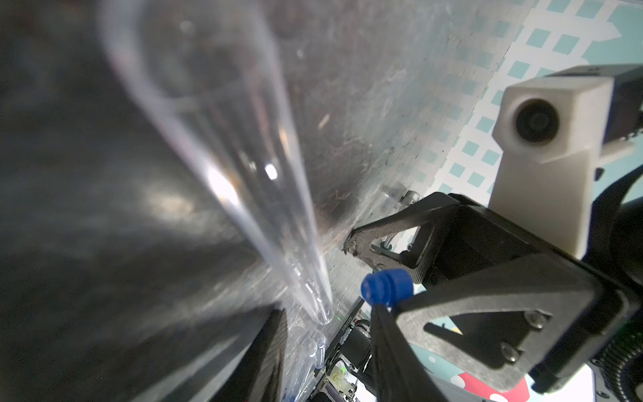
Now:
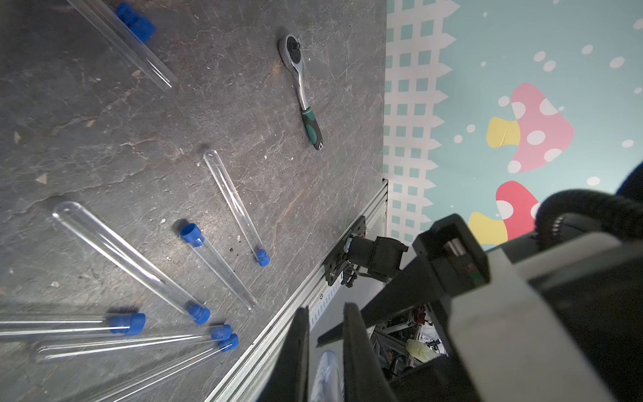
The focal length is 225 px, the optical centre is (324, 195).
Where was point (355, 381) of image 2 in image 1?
on the gripper
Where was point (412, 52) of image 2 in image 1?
[466, 169]
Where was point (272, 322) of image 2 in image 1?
out of view
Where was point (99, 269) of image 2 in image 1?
out of view
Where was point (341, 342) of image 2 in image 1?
on the gripper
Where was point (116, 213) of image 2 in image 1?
out of view
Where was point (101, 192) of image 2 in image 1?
out of view
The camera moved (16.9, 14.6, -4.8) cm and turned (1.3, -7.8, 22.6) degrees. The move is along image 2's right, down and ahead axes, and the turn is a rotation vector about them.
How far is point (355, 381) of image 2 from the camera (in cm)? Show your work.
In image 1: it moves with the camera, so can't triangulate
Estimated depth ≈ 5.9 cm
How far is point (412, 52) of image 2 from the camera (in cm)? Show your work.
In image 1: (466, 169)
Lens distortion: small, but non-square pixels can throw off triangulation
Estimated depth ≈ 59.4 cm
